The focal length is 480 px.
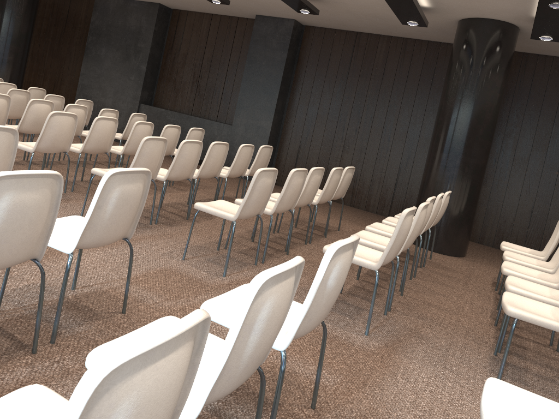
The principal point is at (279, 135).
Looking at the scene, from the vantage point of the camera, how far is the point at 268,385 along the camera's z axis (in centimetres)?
239

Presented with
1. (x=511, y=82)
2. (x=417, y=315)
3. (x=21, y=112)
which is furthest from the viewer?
(x=511, y=82)

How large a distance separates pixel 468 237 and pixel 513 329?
12.1ft

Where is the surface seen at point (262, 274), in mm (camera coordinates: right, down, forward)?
(-48, 390, 1346)

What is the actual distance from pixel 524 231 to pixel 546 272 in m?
3.36

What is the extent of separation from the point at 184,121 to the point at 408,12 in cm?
549

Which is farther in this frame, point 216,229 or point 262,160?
point 262,160

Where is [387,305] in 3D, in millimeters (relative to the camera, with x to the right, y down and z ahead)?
(836, 1314, 3693)

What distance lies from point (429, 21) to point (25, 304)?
245 inches

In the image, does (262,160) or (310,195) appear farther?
(262,160)

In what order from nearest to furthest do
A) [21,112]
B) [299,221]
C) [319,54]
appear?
[299,221]
[21,112]
[319,54]

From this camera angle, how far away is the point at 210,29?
401 inches

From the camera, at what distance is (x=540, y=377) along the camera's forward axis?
10.5ft

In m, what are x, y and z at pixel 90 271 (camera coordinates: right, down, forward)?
(-1.31, 0.94, 3.31)

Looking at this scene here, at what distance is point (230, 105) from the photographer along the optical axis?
9.87m

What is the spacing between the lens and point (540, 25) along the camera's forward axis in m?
5.28

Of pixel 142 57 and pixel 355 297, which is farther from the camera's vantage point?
pixel 142 57

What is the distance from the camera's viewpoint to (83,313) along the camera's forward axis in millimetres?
2713

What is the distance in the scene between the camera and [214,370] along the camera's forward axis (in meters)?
1.32

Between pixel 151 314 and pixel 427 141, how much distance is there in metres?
6.32

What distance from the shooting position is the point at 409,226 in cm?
339

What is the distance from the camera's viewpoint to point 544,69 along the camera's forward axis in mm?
7483

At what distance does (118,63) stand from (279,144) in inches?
167
